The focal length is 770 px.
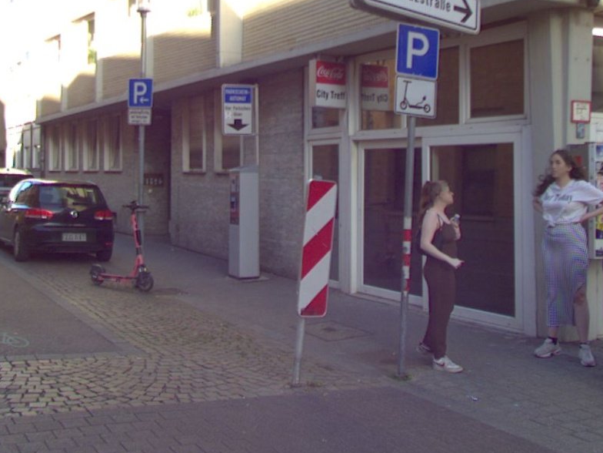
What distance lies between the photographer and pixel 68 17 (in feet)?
69.8

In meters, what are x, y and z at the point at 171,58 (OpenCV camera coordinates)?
(-2.58, -3.23, 14.80)

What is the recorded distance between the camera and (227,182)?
536 inches

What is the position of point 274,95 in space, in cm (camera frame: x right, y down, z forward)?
(-43, -197, 1177)

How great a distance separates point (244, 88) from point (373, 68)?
7.17ft

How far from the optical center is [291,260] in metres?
11.5

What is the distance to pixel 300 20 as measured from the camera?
10.8 m

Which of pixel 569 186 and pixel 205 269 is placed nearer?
pixel 569 186

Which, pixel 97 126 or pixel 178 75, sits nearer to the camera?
pixel 178 75

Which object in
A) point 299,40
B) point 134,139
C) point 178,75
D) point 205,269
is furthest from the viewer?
point 134,139

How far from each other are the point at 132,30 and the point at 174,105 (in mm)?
3311

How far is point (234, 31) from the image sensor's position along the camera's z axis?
12162 mm

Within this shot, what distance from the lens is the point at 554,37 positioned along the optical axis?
7.37 meters

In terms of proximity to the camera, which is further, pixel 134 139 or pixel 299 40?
pixel 134 139

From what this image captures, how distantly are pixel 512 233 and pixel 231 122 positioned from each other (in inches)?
270

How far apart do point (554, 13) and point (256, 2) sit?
5678mm

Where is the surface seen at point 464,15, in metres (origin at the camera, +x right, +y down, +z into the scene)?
(1.37, -1.73, 6.53)

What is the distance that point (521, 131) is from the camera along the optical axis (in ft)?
25.8

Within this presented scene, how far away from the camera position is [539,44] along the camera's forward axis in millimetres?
7494

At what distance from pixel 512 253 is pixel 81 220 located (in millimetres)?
7873

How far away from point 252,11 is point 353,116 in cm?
307

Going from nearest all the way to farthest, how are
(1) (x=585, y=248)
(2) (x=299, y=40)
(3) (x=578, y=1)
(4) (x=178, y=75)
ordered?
1. (1) (x=585, y=248)
2. (3) (x=578, y=1)
3. (2) (x=299, y=40)
4. (4) (x=178, y=75)

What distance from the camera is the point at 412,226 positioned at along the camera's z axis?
636 centimetres
